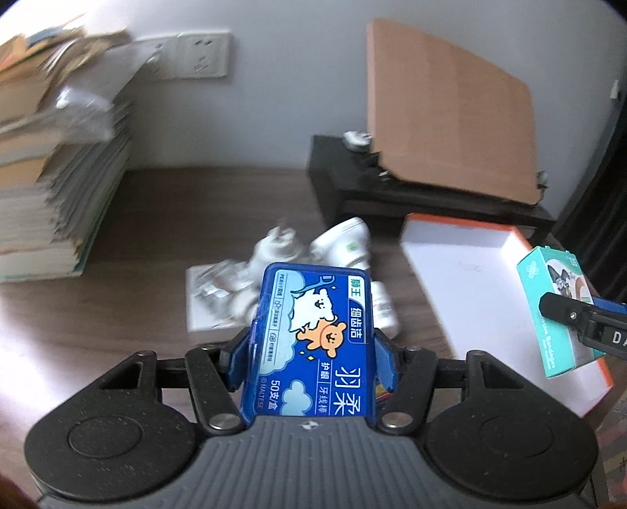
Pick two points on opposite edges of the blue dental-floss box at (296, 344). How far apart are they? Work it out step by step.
Real size: about 5.6 cm
Edge pixels: (249, 343), (374, 346)
Size in pixels = sqrt((374 - 249)^2 + (346 - 343)^2) = 125 px
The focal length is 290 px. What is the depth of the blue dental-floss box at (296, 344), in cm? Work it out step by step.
Distance = focal length * real size / size in pixels = 290 * 5.6 / 125 = 13.0 cm
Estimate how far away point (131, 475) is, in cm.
3.7
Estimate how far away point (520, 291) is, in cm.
36.9
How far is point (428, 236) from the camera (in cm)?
40.2
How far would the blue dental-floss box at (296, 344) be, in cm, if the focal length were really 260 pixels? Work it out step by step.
Distance = focal length * real size / size in pixels = 260 * 5.6 / 125 = 11.6 cm
